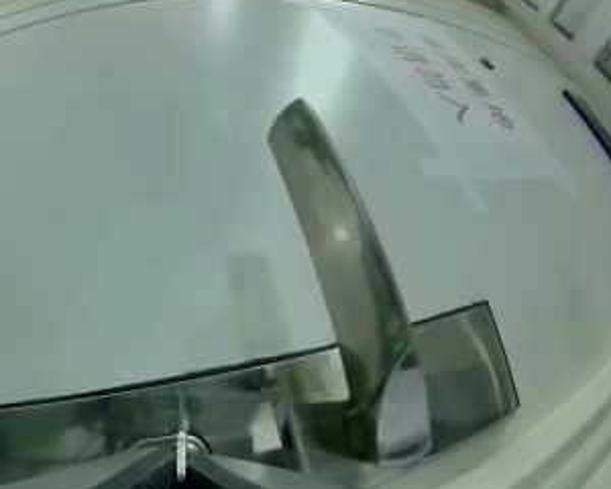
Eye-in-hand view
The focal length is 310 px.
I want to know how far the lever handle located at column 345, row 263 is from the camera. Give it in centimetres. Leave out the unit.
11.0
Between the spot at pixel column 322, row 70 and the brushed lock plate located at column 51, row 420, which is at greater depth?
spot at pixel column 322, row 70
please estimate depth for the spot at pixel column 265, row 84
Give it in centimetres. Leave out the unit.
25.3
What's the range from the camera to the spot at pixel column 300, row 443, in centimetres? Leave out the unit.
12.5
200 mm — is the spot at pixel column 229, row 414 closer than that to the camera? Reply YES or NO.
YES
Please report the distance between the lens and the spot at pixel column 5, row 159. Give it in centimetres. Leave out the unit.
14.9
